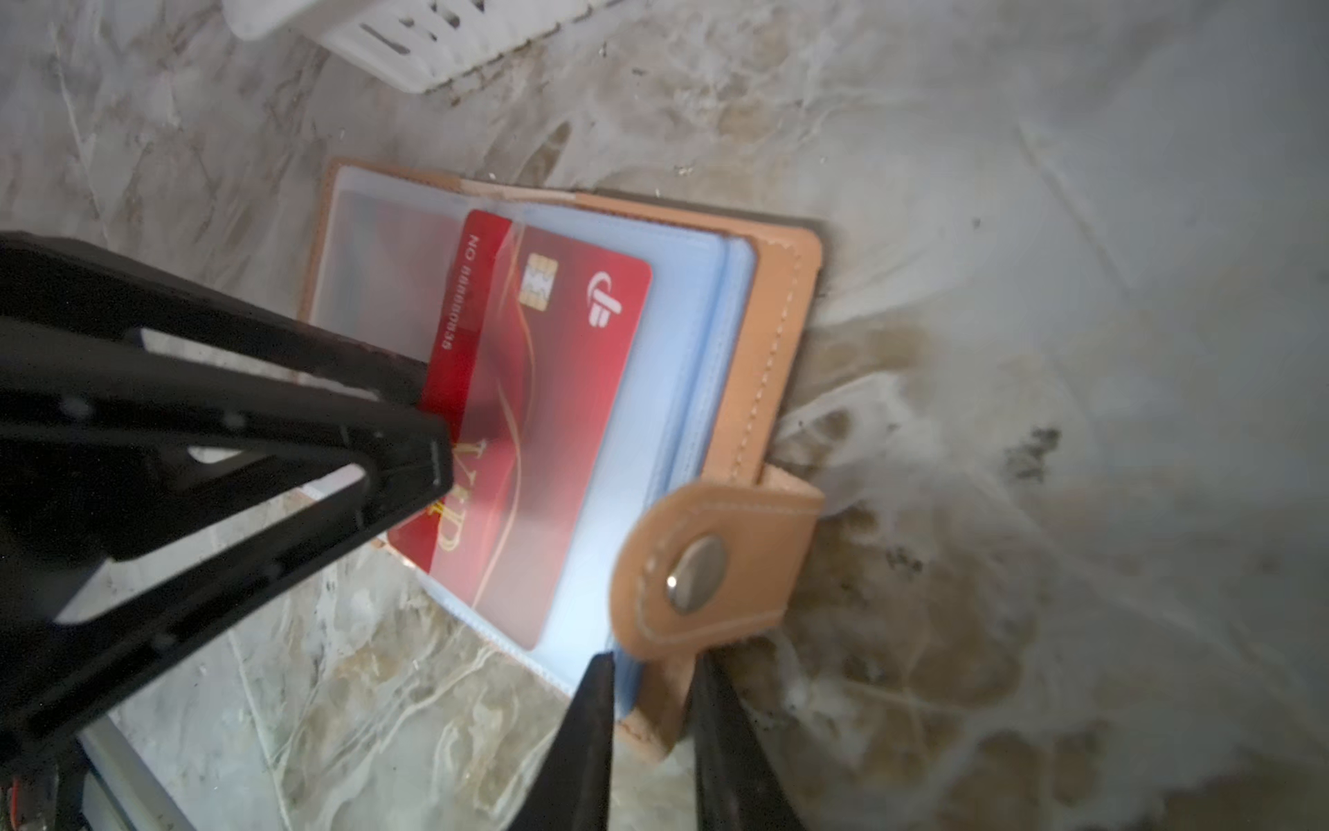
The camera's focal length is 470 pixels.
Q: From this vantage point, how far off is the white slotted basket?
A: 117 millimetres
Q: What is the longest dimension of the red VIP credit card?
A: 84 millimetres
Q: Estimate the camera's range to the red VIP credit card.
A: 103 millimetres
